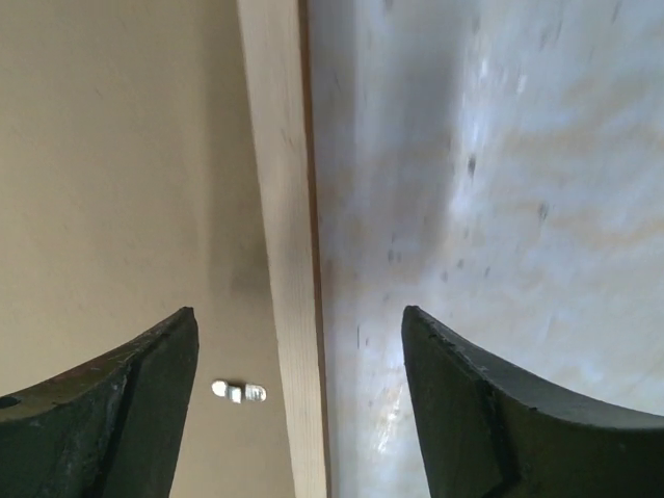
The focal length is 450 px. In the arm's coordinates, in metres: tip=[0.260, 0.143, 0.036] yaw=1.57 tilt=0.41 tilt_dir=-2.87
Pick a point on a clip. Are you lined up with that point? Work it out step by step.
Clip: at (240, 392)
Where the gripper would land: (307, 280)
Offset right in the image ≈ -0.030 m
Offset up in the image ≈ -0.064 m
Image right, in the arm's axes = (cos(yaw), sin(yaw)) = (cos(1.57), sin(1.57)) = (0.001, 1.000)
Image up, in the arm's axes = (-sin(yaw), cos(yaw)) = (-1.000, 0.001)
Move = offset right × image right + offset up × image up = -0.030 × (0.001, 1.000) + (-0.064) × (-1.000, 0.001) = (0.064, -0.030) m
New position = tip + move = (0.260, 0.143) + (0.064, -0.030) = (0.324, 0.113) m
Distance to move = √(0.064² + (-0.030)²) = 0.071 m
Lined up (within 0.02 m)? 0.071 ≥ 0.02, so no
